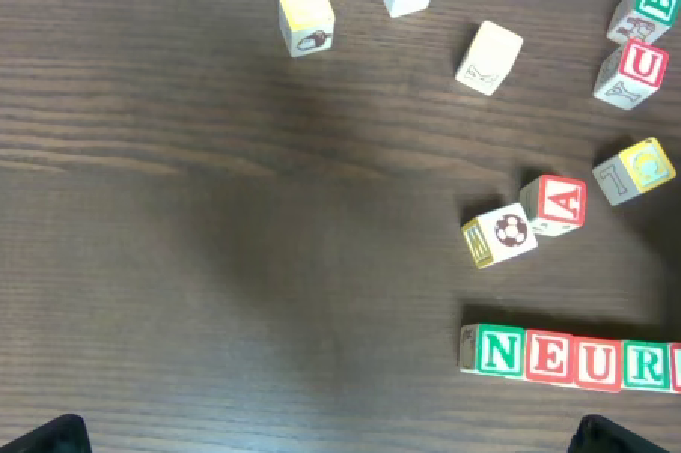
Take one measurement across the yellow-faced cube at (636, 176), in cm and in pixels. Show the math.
Physical size ≈ 3.1 cm
Edges: (622, 149), (644, 192)
Apparent size = √((644 - 622)² + (192 - 149)²) = 48 px
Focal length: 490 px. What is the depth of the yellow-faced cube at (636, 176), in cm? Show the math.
Depth = focal length × physical size / apparent size = 490 × 3.1 / 48 = 31.6 cm
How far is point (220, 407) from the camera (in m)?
0.300
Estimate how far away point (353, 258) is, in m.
0.321
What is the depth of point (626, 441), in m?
0.078
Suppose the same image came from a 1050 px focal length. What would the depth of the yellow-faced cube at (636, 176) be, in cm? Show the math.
Depth = focal length × physical size / apparent size = 1050 × 3.1 / 48 = 67.8 cm
